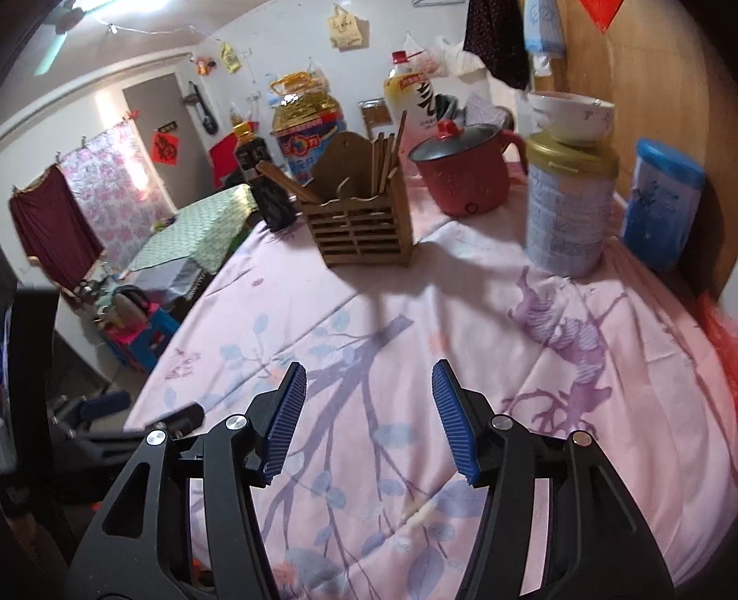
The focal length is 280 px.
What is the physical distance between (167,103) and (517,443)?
3.53m

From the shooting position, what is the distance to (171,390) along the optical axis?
0.35 meters

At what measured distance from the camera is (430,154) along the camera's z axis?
40.8 cm

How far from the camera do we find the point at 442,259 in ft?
1.35

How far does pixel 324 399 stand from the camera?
0.29m

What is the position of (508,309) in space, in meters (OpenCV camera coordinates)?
(0.168, 0.017, 0.318)

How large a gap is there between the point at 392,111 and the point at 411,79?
0.282 ft

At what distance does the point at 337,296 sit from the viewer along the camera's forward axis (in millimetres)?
413

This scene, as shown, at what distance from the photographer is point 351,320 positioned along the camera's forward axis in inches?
14.64

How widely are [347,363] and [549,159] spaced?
1.101 feet

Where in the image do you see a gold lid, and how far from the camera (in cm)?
(569, 159), 22.8 cm

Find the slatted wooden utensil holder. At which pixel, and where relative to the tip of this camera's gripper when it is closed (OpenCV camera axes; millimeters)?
[364, 221], offset (-10, -139, 259)

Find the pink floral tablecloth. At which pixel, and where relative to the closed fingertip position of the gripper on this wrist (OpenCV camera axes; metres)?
(485, 369), offset (0.118, 0.041, 0.143)

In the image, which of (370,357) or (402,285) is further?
(402,285)

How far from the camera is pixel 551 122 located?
0.748 ft

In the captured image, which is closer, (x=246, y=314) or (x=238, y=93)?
(x=246, y=314)

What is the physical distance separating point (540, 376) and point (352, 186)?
1.118 feet

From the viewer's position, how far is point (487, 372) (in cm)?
26.9

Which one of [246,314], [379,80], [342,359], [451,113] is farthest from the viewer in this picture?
[379,80]

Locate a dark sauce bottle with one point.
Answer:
(265, 184)

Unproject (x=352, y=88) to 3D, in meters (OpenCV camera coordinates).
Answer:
(-0.158, -1.845, 2.045)

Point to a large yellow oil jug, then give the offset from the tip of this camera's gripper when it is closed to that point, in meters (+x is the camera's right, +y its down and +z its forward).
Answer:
(306, 134), offset (-0.140, -0.387, 0.409)

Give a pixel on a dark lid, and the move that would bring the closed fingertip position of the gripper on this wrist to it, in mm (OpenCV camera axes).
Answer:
[466, 141], offset (150, -279, 253)
